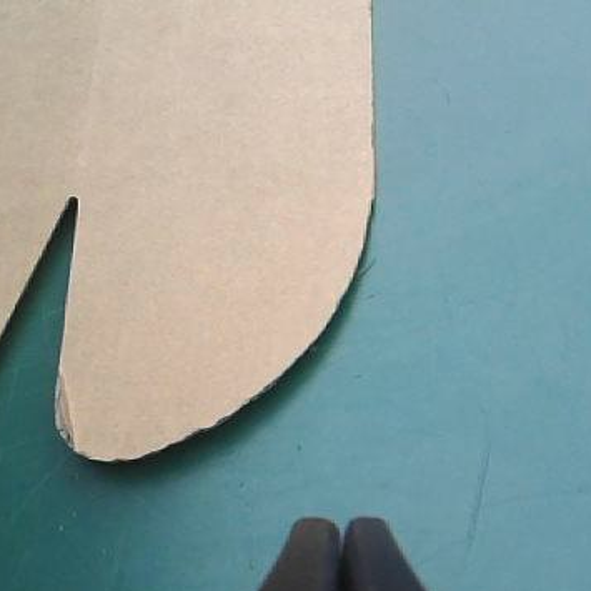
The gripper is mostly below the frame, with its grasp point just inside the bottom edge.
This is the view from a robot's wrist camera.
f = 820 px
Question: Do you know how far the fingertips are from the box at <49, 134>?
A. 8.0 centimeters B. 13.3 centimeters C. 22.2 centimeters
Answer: C

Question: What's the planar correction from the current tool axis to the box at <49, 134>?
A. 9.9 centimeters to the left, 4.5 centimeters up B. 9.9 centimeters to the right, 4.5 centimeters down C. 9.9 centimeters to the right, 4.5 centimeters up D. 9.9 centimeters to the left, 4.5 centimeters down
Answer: A

